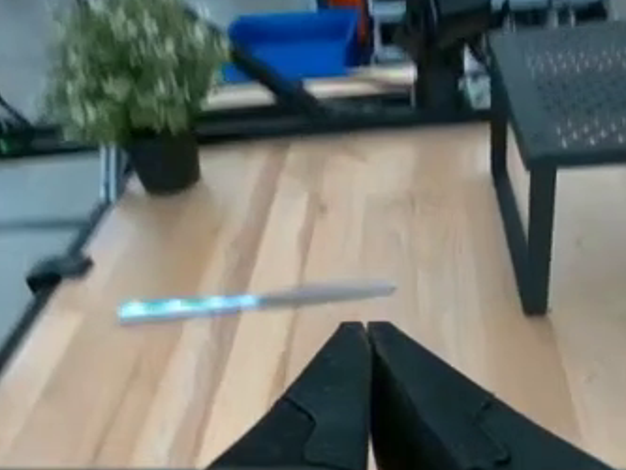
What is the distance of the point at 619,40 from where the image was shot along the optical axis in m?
0.474

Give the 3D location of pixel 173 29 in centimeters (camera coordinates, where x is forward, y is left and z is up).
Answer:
(56.1, 12.9, 19.0)

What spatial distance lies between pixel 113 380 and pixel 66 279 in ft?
0.508

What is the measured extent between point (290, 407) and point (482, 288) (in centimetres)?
42.5

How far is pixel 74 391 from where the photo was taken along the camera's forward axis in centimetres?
44.8

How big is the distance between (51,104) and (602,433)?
1.701 ft

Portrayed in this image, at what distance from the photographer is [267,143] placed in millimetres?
730

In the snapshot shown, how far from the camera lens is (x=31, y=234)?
2.282 m

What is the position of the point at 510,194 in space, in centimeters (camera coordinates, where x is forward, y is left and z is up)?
(55.7, -17.9, 3.7)

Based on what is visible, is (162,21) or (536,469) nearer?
(536,469)

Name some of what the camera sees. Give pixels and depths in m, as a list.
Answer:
- knife (249, 299): 0.502 m

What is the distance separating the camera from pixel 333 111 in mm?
710

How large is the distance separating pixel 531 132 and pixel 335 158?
31.5 cm

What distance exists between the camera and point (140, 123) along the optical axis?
557 mm

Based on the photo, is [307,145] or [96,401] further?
[307,145]

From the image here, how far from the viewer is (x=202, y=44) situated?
58.2 cm

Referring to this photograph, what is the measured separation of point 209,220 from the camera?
2.000 feet

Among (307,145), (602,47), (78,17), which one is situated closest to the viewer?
(602,47)
